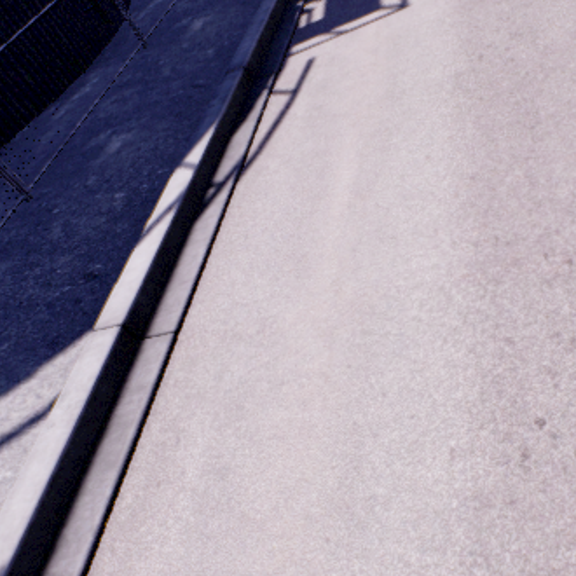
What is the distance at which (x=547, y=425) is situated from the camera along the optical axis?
2.87 m

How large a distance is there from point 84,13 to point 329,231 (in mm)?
11589

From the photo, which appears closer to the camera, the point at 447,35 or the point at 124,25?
the point at 447,35

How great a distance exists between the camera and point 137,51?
496 inches

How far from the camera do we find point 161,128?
9.40m

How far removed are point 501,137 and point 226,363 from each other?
125 inches

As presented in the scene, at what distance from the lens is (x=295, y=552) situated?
10.1 feet

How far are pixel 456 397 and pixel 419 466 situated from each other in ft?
1.68

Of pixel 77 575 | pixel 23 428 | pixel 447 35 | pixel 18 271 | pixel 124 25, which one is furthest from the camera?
pixel 124 25

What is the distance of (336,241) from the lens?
16.7ft

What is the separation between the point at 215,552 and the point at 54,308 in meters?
4.26

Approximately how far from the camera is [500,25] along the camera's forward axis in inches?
263

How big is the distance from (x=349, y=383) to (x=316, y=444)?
0.50 m

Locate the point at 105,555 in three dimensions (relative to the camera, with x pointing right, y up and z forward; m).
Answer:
(-1.19, -1.80, 3.75)

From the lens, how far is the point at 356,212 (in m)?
5.29

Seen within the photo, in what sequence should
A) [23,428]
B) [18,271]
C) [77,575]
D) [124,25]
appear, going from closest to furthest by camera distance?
1. [77,575]
2. [23,428]
3. [18,271]
4. [124,25]

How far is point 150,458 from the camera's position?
422 centimetres

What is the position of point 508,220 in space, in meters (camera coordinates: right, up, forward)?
(1.73, 0.51, 4.22)

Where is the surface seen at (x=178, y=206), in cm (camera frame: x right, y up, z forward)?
(-110, 81, 642)

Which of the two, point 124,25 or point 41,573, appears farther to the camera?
point 124,25

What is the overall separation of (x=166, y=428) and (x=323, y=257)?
1.94 meters

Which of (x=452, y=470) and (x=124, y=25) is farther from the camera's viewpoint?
(x=124, y=25)

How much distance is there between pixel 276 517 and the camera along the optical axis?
3.31 metres
